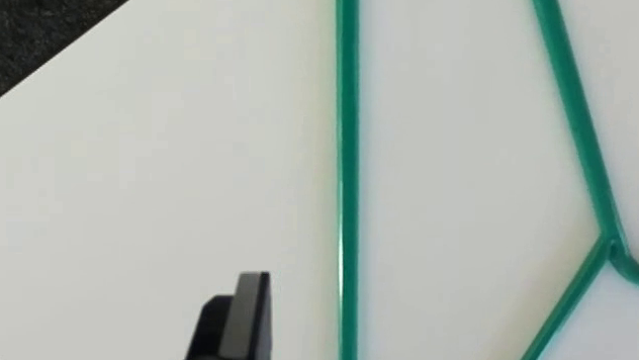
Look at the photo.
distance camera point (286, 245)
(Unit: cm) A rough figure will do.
Roughly 32 centimetres.
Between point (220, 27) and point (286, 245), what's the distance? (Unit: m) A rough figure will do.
Roughly 0.10 metres.
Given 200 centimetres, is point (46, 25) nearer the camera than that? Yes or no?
Yes.
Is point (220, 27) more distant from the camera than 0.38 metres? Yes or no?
No.
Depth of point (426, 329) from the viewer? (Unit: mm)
Roughly 333 millimetres.
